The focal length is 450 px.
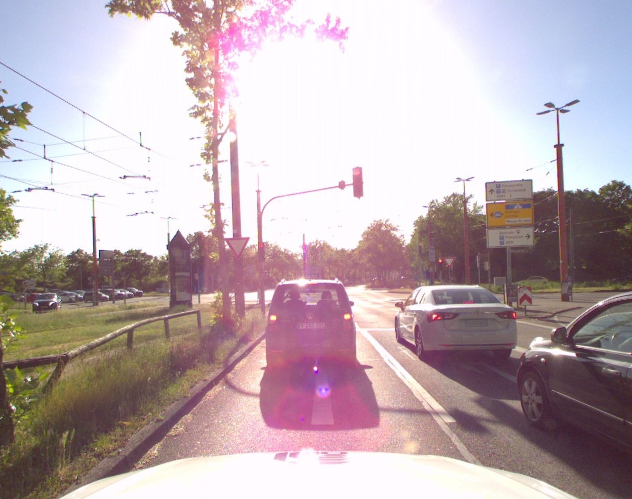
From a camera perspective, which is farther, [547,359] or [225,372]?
[225,372]

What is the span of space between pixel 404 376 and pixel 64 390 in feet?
15.8

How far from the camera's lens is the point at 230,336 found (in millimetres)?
11547

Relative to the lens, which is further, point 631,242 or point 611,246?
point 631,242

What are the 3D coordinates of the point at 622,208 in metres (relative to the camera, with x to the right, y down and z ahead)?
(40.94, -5.23, 61.91)

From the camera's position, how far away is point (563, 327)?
13.9ft

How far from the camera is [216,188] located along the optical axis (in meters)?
12.6

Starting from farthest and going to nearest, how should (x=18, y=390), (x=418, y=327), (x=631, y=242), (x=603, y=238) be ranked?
1. (x=631, y=242)
2. (x=603, y=238)
3. (x=418, y=327)
4. (x=18, y=390)

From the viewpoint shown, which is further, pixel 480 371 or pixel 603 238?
pixel 603 238

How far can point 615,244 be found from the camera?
200 feet

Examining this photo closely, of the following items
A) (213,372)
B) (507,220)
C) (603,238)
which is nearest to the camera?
(213,372)

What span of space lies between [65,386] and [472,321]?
21.7 feet

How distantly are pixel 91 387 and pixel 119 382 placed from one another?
68 centimetres

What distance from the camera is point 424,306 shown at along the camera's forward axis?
8805mm

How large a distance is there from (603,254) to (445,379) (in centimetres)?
6965

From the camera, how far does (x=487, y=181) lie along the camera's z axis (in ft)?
74.8

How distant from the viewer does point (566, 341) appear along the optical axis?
425 cm

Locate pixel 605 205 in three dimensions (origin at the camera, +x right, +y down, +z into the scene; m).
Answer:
(38.65, -5.68, 61.73)

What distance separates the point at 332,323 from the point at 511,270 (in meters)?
70.4

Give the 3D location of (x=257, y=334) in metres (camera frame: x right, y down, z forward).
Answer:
(-1.63, 2.33, 12.21)

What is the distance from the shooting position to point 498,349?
328 inches

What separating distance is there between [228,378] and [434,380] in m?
3.32

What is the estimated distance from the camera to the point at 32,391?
3.75m
